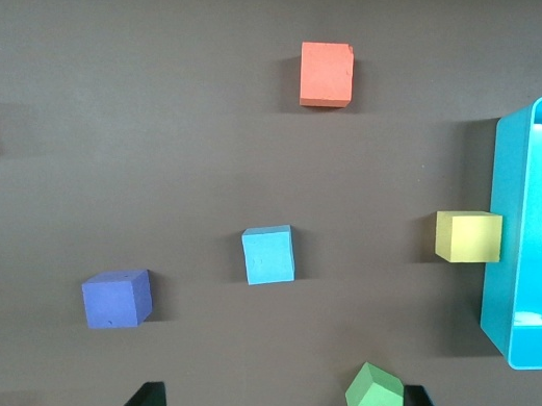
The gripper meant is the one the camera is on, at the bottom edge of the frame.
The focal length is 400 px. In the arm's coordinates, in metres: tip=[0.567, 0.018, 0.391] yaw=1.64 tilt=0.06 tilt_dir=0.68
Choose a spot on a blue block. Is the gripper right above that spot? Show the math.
Blue block: pixel (117, 297)
Where the gripper would land: (294, 244)
Gap right in the picture ~ -0.220 m
Gap up in the picture ~ -0.054 m
Picture right, in the arm's axes = (cos(yaw), sin(yaw)) = (cos(1.64), sin(1.64)) = (-0.069, 0.998)
Picture up, in the arm's axes = (-sin(yaw), cos(yaw)) = (-0.998, -0.069)
Move = gap right * picture right + gap up * picture up = -0.220 * (-0.069, 0.998) + (-0.054) * (-0.998, -0.069) = (0.069, -0.216) m
Target = tip + move = (0.567, 0.018) + (0.069, -0.216) = (0.636, -0.198) m
Length of the move = sqrt(0.069**2 + (-0.216)**2) = 0.227 m
Lined up (within 0.02 m)? 0.227 >= 0.02, so no
